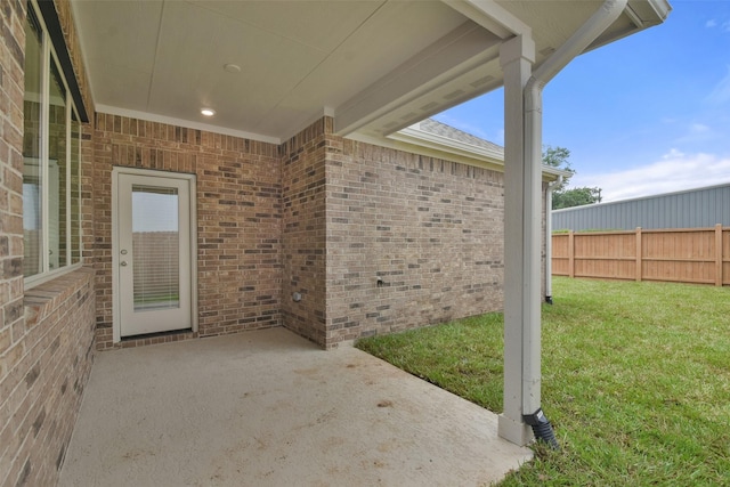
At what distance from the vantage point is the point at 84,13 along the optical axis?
91.1 inches

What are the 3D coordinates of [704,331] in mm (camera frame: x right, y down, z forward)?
(4549, 1177, 4484)

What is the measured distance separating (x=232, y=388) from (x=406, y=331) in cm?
250

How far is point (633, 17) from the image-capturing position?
213cm

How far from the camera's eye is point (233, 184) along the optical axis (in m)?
4.64

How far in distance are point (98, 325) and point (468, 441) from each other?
4.13 meters

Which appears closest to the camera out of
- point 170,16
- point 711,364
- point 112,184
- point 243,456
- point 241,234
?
point 243,456

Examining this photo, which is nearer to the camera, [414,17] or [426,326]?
[414,17]

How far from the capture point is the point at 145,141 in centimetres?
412

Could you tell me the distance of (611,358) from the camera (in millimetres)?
3535

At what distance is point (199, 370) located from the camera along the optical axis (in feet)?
11.0

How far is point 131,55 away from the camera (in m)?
2.83

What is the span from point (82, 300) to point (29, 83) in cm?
182

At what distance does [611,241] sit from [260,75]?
11.4m

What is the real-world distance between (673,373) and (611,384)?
797 millimetres

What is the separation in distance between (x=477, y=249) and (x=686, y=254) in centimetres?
743

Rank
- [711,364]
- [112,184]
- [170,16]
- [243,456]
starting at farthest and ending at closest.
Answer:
1. [112,184]
2. [711,364]
3. [170,16]
4. [243,456]

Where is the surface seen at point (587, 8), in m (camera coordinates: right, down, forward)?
(1.40, -1.48, 2.11)

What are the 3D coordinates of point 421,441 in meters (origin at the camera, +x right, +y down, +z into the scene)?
(0.36, 1.28, 2.16)

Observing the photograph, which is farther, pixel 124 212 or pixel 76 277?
pixel 124 212

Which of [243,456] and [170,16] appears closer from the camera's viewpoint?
[243,456]

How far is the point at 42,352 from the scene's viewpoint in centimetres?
154

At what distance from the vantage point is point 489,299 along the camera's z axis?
5977 mm
